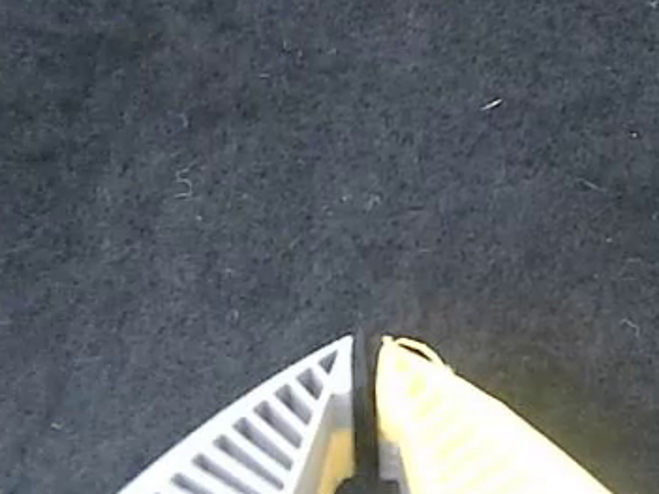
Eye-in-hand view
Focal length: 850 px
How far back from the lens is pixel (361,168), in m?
Roughly 0.169 meters.

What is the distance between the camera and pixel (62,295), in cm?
Roughly 16.9 centimeters.

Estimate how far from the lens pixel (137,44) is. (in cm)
Roughly 18.3 centimeters.

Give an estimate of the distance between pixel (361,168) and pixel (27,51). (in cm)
Roughly 7.6 centimeters.

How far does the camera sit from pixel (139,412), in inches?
Roughly 6.3 inches.

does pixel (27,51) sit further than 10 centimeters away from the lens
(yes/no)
Yes.

